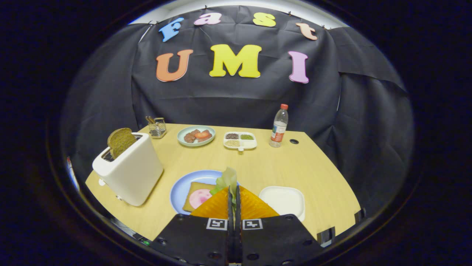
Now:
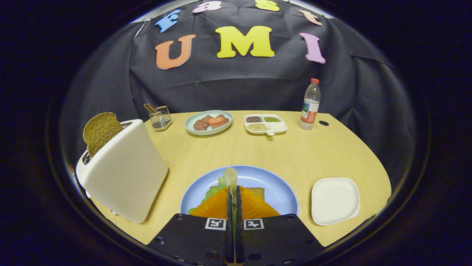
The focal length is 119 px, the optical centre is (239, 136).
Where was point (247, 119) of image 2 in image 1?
[226, 136]
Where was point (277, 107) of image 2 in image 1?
[257, 125]
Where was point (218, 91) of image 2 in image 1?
[207, 107]
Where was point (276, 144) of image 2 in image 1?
[244, 158]
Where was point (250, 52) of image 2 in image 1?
[238, 73]
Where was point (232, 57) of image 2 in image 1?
[222, 76]
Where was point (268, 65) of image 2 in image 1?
[253, 85]
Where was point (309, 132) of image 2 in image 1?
[276, 149]
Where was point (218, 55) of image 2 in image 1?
[210, 74]
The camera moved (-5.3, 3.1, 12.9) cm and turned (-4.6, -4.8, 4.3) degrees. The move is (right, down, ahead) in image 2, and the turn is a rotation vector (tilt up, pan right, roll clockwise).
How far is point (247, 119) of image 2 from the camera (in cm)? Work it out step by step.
In image 1: (226, 136)
Lens distortion: small
Corrected for the turn = (226, 136) rotated by (4.6, 4.8, -4.3) degrees = (236, 127)
Disparity in x = 236 - 247 = -11 px
Pixels from centre = 236 - 239 = -3 px
Depth = (focal length * move right - pixels from centre * move ahead) / disparity = (119 * (-5.3) - (-3) * 12.9) / (-11) = (-630.7 - (-38.7)) / (-11) = -592 / (-11) = 53.8 cm
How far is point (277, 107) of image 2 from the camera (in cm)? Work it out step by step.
In image 1: (257, 125)
Lens distortion: too large to triangulate
Estimated depth: about 74.3 cm
